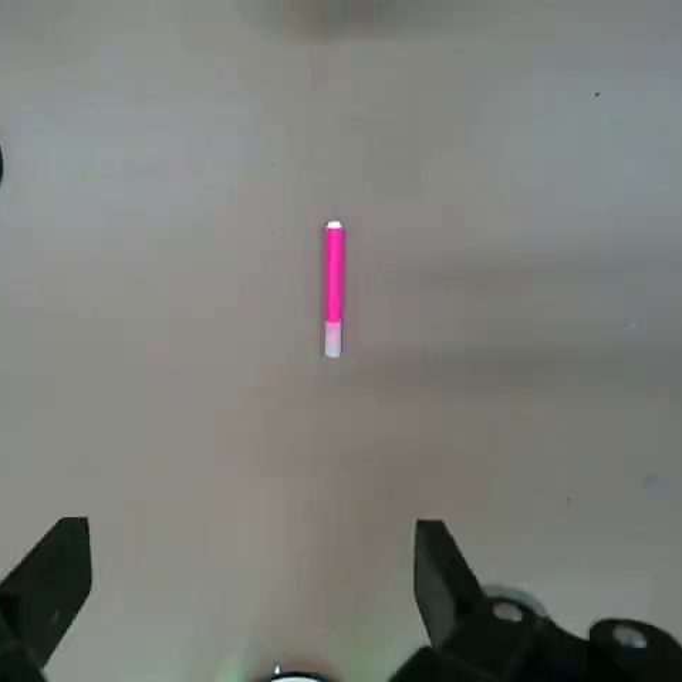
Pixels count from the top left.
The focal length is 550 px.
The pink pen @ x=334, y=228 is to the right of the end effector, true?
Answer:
Yes.
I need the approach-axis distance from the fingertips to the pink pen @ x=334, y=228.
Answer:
Approx. 39.1 centimeters.
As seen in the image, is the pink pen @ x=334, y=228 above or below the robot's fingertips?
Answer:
Above.
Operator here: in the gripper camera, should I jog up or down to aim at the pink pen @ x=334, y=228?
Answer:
Up.
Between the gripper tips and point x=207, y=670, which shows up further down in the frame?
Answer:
Point x=207, y=670.
